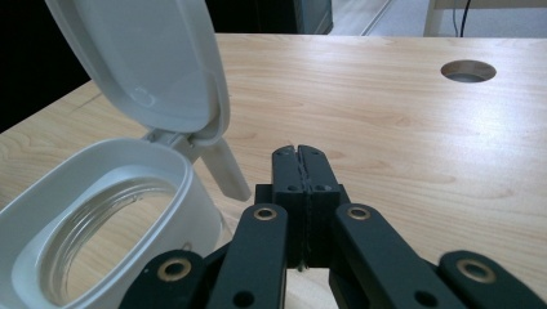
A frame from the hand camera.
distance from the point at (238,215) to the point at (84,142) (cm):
25.0
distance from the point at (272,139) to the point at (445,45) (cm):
25.5
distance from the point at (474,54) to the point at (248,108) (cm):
26.6
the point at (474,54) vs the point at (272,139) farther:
point at (474,54)
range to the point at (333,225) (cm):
7.5
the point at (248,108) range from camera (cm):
32.6
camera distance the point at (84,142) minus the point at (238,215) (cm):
12.7
